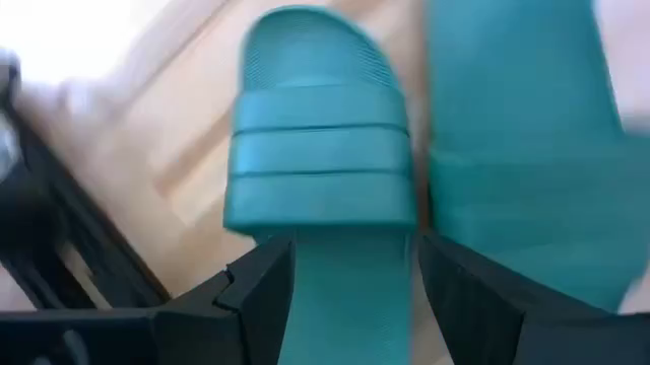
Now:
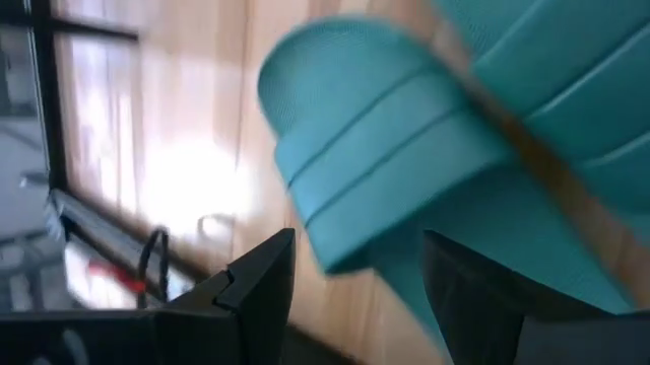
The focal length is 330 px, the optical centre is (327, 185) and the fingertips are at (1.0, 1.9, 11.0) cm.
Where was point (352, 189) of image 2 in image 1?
[295, 176]
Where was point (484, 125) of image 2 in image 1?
[408, 192]
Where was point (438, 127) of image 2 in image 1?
[384, 175]
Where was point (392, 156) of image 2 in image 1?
[341, 173]
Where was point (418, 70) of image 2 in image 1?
[395, 126]
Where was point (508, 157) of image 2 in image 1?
[415, 223]
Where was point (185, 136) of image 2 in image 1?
out of view
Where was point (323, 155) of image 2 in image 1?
[285, 133]
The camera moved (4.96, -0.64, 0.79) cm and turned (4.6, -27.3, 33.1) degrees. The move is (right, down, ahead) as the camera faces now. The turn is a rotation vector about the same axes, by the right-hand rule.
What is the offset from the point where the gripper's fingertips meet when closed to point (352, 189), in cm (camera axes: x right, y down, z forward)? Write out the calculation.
Same point in image 1: (295, 176)
Lens distortion: small
Corrected for the turn = (295, 176) rotated by (-4.6, 27.3, -33.1) degrees = (458, 175)
Disparity in x = 458 − 352 = 106 px
Pixels from centre = 458 − 327 = 131 px
Depth = (focal length × move right − pixels from centre × move ahead) ÷ disparity = (330 × 4.96 − 131 × 0.79) ÷ 106 = (1636.8 − 103.49) ÷ 106 = 1533.31 ÷ 106 = 14.5 cm
Right of the camera = (x − centre x) × depth ÷ focal length = (352 − 327) × 14.5 ÷ 330 = 1.1 cm
Down from the camera = (y − centre y) × depth ÷ focal length = (189 − 185) × 14.5 ÷ 330 = 0.2 cm
Offset = (right, down, depth) − fingertips = (1.1, 0.2, 14.5) − (1.0, 1.9, 11.0) = (0.1, -1.7, 3.5) cm
Would closing now pinch that exact spot? no
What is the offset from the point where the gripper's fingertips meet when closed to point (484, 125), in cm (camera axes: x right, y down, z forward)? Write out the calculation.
Same point in image 1: (408, 192)
Lens distortion: small
Corrected for the turn = (408, 192) rotated by (-4.6, 27.3, -33.1) degrees = (599, 112)
Disparity in x = 599 − 484 = 115 px
Pixels from centre = 599 − 327 = 272 px
Depth = (focal length × move right − pixels from centre × move ahead) ÷ disparity = (330 × 4.96 − 272 × 0.79) ÷ 115 = (1636.8 − 214.88) ÷ 115 = 1421.92 ÷ 115 = 12.4 cm
Right of the camera = (x − centre x) × depth ÷ focal length = (484 − 327) × 12.4 ÷ 330 = 5.9 cm
Down from the camera = (y − centre y) × depth ÷ focal length = (125 − 185) × 12.4 ÷ 330 = -2.3 cm
Offset = (right, down, depth) − fingertips = (5.9, -2.3, 12.4) − (1.0, 1.9, 11.0) = (4.9, -4.2, 1.4) cm
Would closing now pinch that exact spot? no
